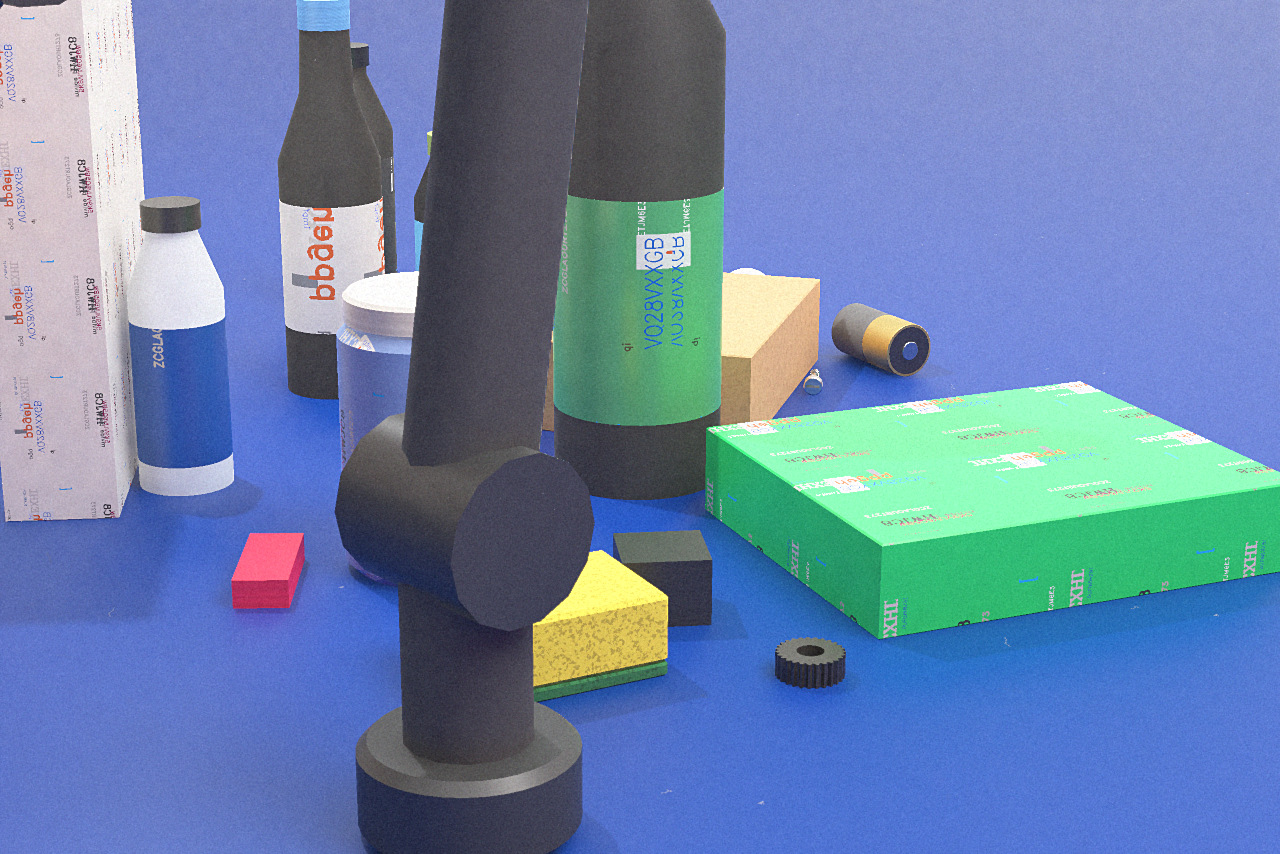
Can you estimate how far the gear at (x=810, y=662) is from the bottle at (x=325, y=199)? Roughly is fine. 0.49 m
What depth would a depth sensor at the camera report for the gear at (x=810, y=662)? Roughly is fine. 0.88 m
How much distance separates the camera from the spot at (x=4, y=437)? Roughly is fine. 1.06 m
